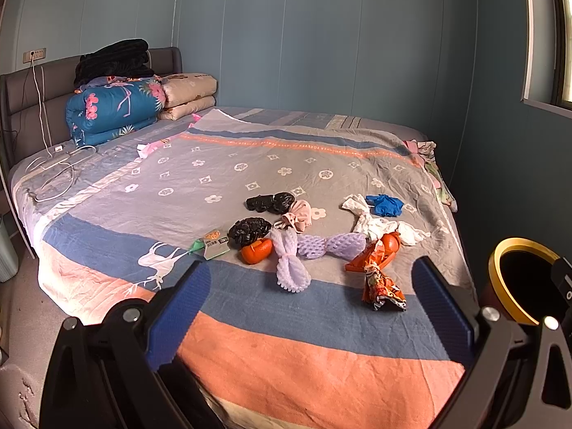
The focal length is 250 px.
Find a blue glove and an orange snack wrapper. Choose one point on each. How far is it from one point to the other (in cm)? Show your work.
Blue glove: at (385, 204), depth ~ 62.2 cm
Orange snack wrapper: at (382, 287), depth ~ 33.9 cm
Offset in the image plane ~ 13.7 cm
Depth offset = 62.2 - 33.9 = 28.3 cm
Total distance = sqrt(offset in the image plane**2 + depth offset**2) = sqrt(13.7**2 + 28.3**2) = 31.4 cm
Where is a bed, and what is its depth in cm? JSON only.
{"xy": [269, 342], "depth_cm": 29.7}
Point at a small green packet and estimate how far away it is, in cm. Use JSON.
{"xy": [213, 244], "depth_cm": 43.3}
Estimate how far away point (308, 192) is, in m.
0.707
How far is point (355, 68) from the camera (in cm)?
168.9
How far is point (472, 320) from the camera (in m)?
0.062
